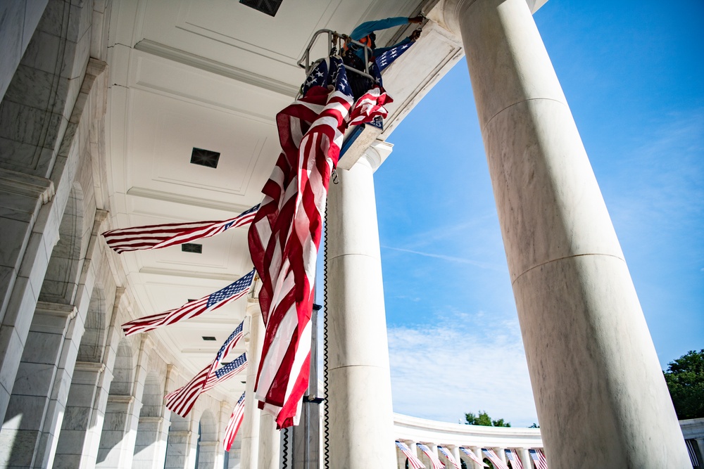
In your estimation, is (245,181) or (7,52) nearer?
(7,52)

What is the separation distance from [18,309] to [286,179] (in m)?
5.80

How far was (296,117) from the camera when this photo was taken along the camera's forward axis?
661 centimetres

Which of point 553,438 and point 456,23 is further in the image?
point 456,23

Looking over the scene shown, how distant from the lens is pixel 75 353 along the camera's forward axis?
14758 mm

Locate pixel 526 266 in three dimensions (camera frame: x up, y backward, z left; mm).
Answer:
(-318, -4699, -1751)

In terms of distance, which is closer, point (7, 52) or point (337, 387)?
point (7, 52)

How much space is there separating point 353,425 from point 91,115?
9618mm

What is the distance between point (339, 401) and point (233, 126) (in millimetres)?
9561

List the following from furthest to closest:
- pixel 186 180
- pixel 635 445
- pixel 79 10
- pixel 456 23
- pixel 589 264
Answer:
pixel 186 180 > pixel 79 10 > pixel 456 23 > pixel 589 264 > pixel 635 445

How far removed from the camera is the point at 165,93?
12906mm

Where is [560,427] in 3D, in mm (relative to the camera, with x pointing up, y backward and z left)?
(-1619, -3910, -1740)

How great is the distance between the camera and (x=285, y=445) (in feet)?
15.9

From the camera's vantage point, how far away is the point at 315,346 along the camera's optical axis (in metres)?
5.27

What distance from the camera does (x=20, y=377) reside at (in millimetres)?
12633

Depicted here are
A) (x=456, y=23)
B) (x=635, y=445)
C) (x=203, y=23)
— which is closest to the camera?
(x=635, y=445)

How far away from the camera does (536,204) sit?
4.79 meters

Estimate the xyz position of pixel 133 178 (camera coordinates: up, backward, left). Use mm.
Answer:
(1903, -16000, 7480)

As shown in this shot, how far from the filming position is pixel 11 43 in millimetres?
3598

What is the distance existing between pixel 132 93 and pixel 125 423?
19523 mm

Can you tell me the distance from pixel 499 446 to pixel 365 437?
2137 inches

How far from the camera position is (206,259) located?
21703 mm

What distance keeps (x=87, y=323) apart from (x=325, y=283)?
50.9 feet
